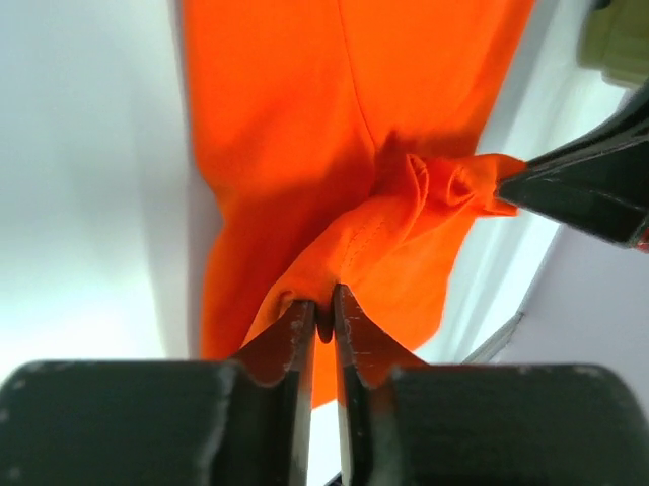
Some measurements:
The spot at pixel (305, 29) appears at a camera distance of 0.15 m.
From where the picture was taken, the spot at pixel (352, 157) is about 0.19 m away.
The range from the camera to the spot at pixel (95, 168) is 0.13 m.
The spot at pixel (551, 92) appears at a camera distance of 0.36 m.
